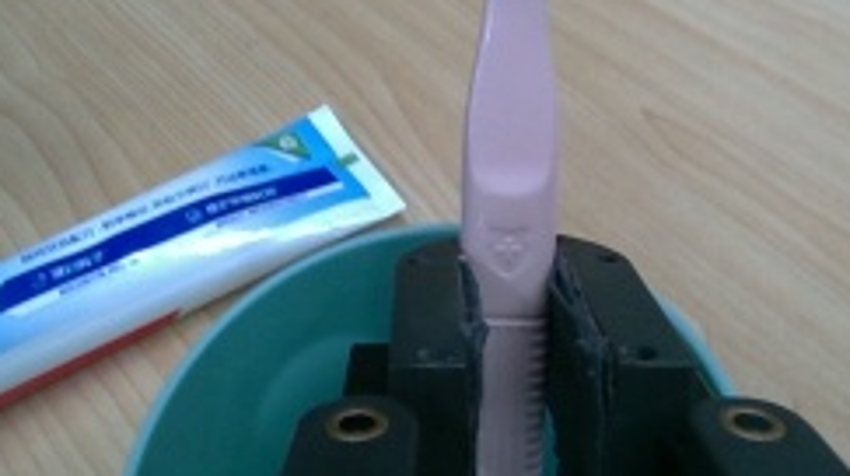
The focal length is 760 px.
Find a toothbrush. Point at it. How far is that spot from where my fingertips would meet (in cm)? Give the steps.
Where the fingertips would meet: pixel (499, 302), depth ≈ 11.2 cm
Toothbrush: pixel (508, 204), depth ≈ 9.6 cm
Forward = object depth − fingertip depth = 9.6 − 11.2 = -1.6 cm
Right of the fingertips ≈ 0.0 cm
Down from the fingertips ≈ -1.3 cm
Distance = √(forward² + right² + down²) = √((-1.6)² + 0.0² + (-1.3)²) = 2.1 cm
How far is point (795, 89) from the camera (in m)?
0.27
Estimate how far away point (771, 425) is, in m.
0.07
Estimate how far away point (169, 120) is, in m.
0.29
